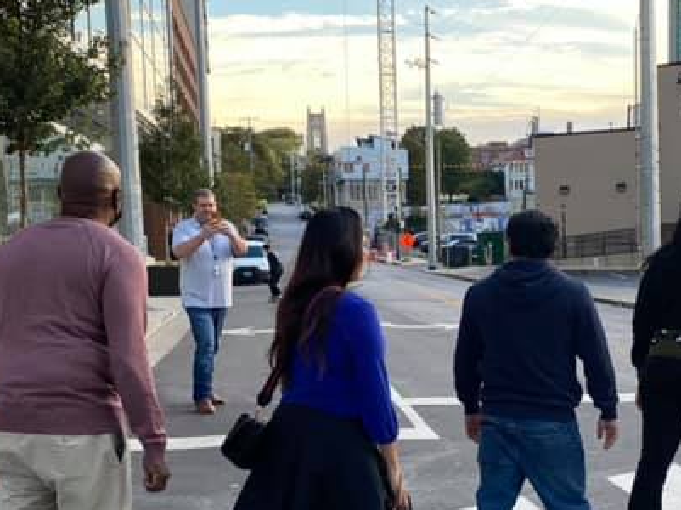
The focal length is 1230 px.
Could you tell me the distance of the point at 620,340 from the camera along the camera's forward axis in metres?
20.4

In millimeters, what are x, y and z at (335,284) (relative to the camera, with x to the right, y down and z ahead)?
(-16, 116, 4762)

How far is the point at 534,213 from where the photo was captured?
5.47 metres

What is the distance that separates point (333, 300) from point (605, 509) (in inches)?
144

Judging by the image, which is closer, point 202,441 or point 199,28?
point 202,441

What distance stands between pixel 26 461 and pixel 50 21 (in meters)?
14.1

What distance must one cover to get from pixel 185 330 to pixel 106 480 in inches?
691

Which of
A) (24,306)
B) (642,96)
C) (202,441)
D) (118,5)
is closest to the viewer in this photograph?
(24,306)

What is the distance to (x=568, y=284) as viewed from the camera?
5.42m

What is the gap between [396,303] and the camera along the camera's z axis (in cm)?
2971

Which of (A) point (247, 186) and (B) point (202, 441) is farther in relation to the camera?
(A) point (247, 186)

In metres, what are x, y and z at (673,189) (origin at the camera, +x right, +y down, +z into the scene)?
(15.06, -3.03, 54.99)

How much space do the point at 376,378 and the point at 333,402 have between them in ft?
0.60

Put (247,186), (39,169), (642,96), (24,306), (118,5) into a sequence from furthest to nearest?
1. (247,186)
2. (39,169)
3. (642,96)
4. (118,5)
5. (24,306)

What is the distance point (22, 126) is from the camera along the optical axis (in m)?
17.6

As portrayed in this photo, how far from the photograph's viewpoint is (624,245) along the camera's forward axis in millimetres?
57306

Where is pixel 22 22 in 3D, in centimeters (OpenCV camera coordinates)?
(-417, -303, 1752)

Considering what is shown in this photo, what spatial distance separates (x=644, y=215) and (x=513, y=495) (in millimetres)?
24055

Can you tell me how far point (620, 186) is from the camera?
5863cm

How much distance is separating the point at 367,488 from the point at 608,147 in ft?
184

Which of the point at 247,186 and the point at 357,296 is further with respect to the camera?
the point at 247,186

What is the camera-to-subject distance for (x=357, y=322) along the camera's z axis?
4.68 m

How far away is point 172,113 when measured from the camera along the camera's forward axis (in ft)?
174
